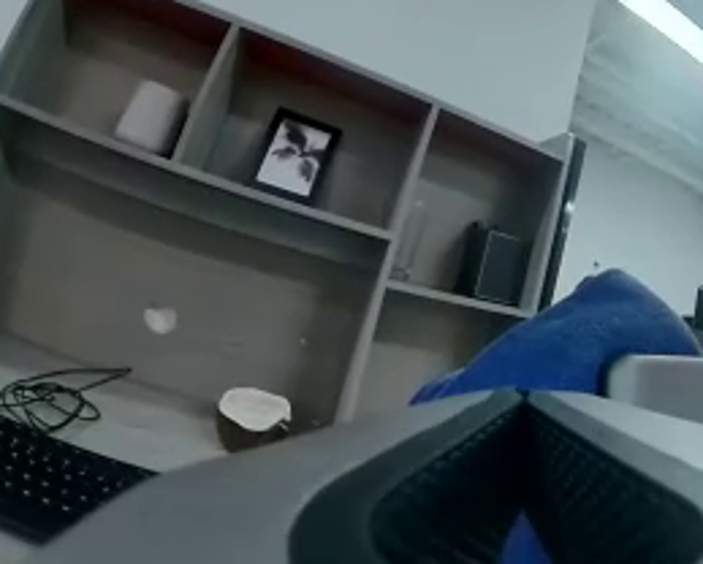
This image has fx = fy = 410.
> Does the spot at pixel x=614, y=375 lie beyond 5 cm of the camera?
Yep.
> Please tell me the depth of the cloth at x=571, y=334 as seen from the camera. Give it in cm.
14.1
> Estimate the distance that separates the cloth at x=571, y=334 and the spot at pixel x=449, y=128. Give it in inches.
22.9
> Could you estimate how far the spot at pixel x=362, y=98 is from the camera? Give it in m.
0.662
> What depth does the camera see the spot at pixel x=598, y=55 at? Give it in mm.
2362
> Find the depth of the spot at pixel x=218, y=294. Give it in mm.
711
